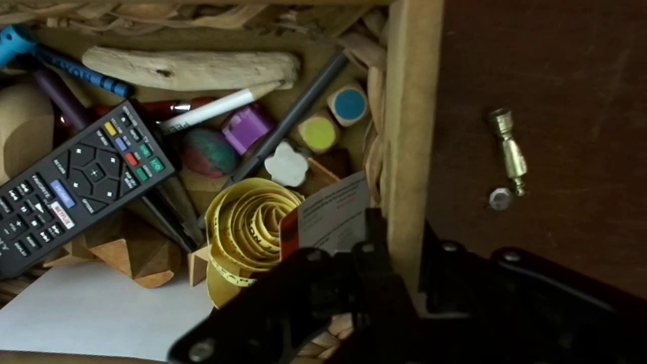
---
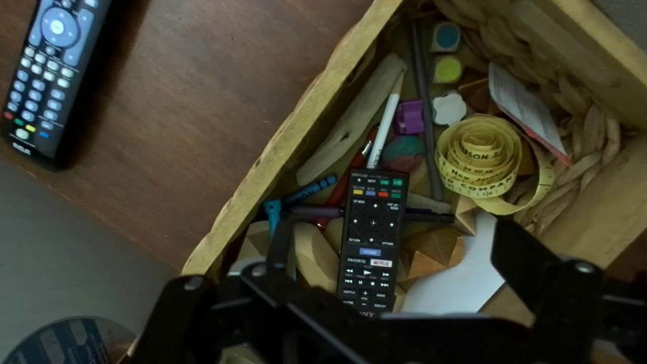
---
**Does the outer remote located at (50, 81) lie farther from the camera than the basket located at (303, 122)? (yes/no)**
Yes.

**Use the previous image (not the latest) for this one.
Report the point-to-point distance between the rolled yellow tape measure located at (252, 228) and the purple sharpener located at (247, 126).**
5.8 cm.

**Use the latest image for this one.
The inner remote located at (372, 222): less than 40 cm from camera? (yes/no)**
Yes.

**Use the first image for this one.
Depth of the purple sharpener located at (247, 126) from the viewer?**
21.1 cm.

